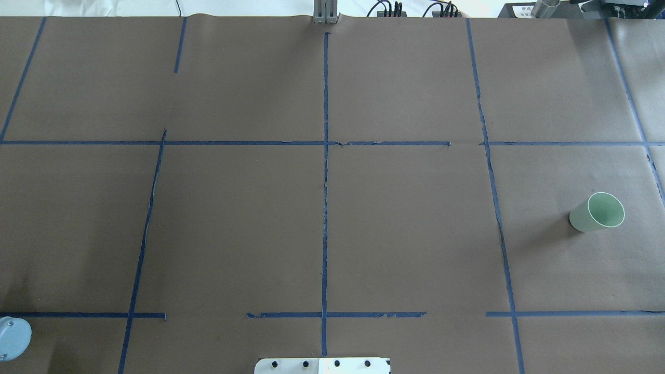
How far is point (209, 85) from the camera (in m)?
0.954
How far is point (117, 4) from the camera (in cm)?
118.9
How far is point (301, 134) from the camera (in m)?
0.905
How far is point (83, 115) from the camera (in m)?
0.925
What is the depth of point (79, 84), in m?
0.948
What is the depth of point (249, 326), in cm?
74.7
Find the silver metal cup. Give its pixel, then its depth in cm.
(542, 9), 107.6 cm
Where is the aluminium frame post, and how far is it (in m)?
(324, 11), 0.988 m
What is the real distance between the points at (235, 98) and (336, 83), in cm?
26.9
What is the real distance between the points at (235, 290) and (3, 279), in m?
0.488
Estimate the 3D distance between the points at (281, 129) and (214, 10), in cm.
57.4
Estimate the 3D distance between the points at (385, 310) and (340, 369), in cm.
14.7
